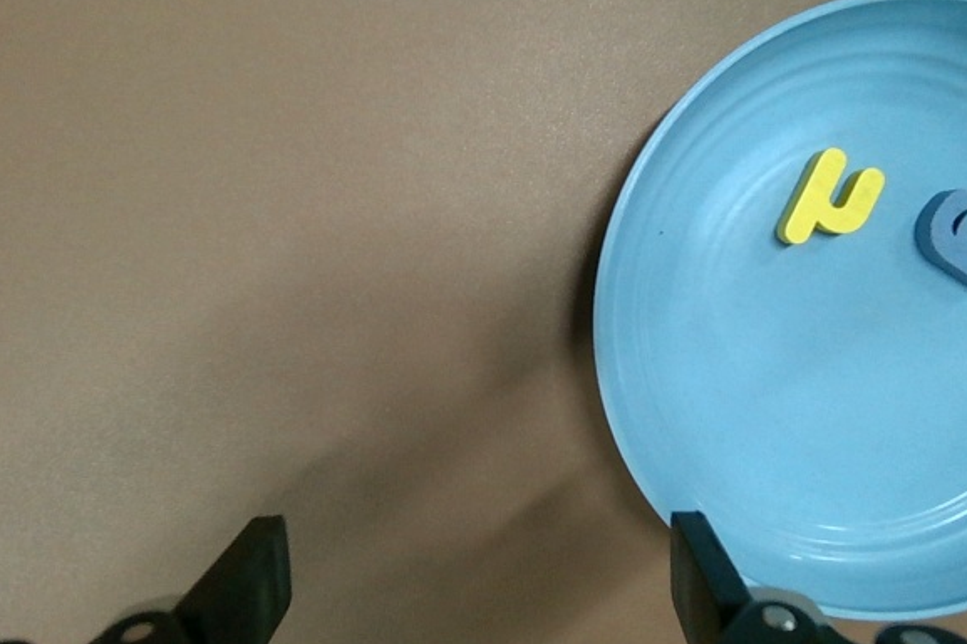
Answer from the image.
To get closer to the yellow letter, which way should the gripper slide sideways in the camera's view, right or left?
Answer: right
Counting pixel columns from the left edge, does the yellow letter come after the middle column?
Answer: yes
